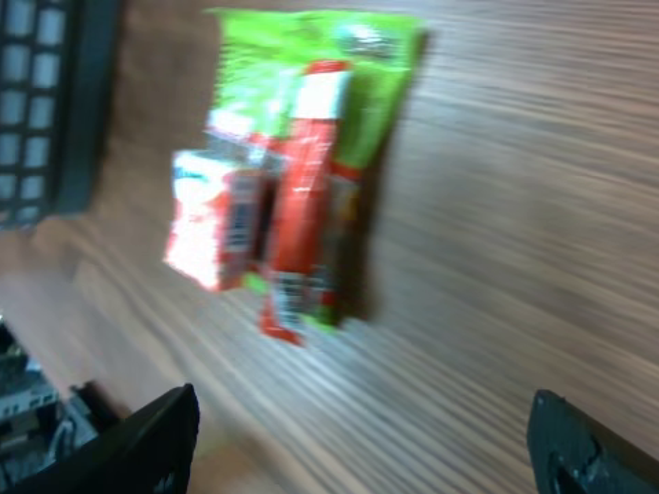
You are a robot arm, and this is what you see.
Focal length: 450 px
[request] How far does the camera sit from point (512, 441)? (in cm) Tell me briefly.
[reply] I'd say 20.3 cm.
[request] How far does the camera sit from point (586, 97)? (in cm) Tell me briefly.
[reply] I'd say 17.9 cm.
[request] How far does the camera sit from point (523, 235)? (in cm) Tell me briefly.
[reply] I'd say 19.8 cm.
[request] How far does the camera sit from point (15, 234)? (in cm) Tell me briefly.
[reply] I'd say 61.6 cm.
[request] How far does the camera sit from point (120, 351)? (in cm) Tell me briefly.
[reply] I'd say 44.6 cm.
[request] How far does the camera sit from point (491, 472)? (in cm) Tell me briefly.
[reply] I'd say 21.0 cm.
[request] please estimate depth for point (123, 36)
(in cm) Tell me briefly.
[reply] Depth: 42.1 cm.
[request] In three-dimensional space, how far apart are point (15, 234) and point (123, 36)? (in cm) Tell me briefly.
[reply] Around 34.6 cm, point to point.
